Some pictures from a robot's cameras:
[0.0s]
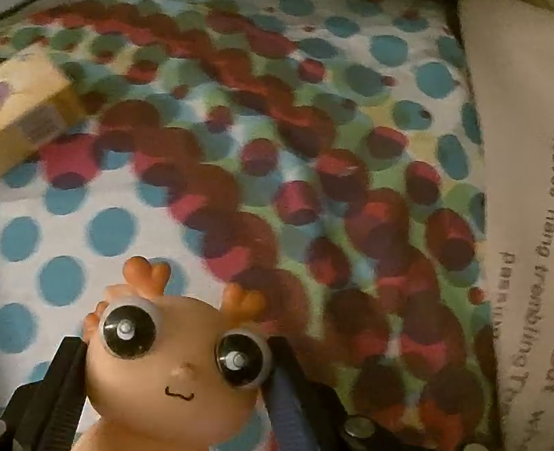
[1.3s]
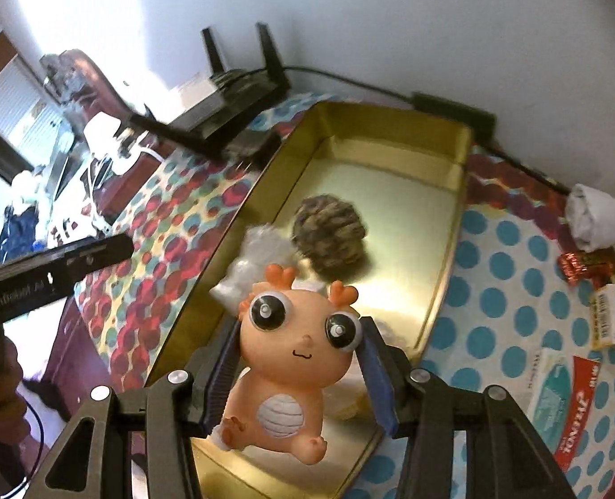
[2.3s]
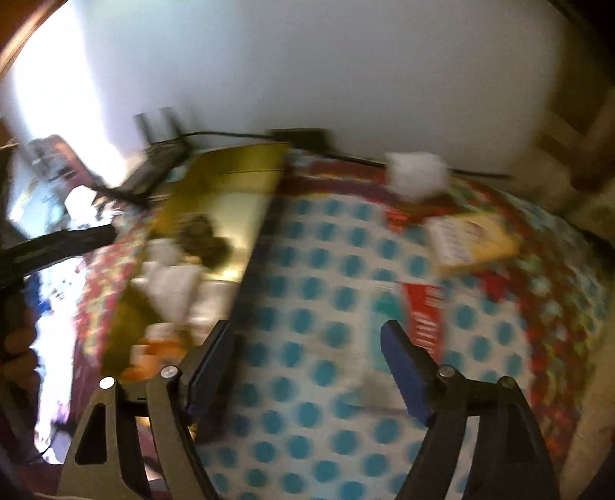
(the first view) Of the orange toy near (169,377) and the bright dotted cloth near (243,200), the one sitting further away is the bright dotted cloth.
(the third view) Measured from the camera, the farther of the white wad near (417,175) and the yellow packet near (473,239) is the white wad.
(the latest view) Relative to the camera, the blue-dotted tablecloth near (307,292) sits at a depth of 22.1 cm.
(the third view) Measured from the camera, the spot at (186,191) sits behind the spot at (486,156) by 7.7 cm.
